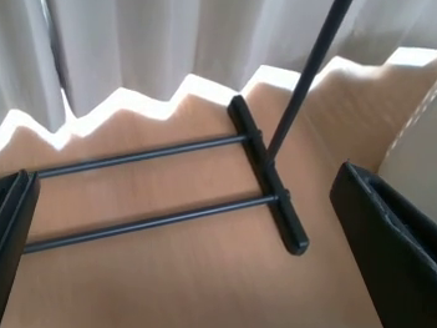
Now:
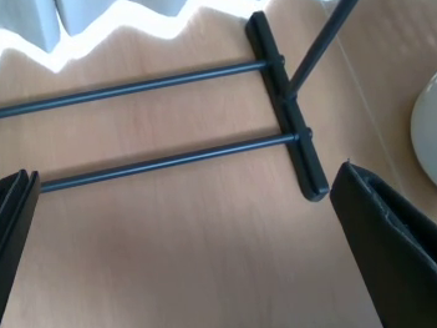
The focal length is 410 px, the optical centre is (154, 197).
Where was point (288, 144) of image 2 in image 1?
[269, 204]
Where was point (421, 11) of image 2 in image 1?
[376, 95]
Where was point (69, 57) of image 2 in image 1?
[74, 135]
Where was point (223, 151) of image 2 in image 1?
[211, 211]
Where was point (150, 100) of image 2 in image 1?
[145, 169]
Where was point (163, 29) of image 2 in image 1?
[157, 111]
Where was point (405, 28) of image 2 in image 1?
[364, 108]
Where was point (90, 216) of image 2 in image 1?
[91, 270]
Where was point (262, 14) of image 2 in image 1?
[240, 97]
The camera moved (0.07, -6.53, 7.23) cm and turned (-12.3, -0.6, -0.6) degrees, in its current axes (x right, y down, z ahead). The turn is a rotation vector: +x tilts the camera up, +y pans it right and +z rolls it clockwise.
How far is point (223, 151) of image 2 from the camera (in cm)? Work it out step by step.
Same point in image 1: (211, 211)
Lens distortion: small
Without the rotation = (211, 211) rotated by (12.3, 0.6, 0.6) degrees = (217, 123)
Shift in y = 123 − 151 = -28 px
Pixels from centre = 123 − 197 = -74 px
Depth = (focal length × move down − pixels from centre × move ahead) ÷ shift = (410 × (-6.53) − (-74) × 7.23) ÷ (-28) = (-2677.3 − (-535.02)) ÷ (-28) = -2142.28 ÷ (-28) = 76.5 cm
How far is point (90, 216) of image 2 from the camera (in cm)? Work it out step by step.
Same point in image 1: (91, 270)
Lens distortion: small
Without the rotation = (91, 270) rotated by (12.3, 0.6, 0.6) degrees = (96, 181)
Shift in y = 181 − 216 = -35 px
Pixels from centre = 181 − 197 = -16 px
Depth = (focal length × move down − pixels from centre × move ahead) ÷ shift = (410 × (-6.53) − (-16) × 7.23) ÷ (-35) = (-2677.3 − (-115.68)) ÷ (-35) = -2561.62 ÷ (-35) = 73.2 cm
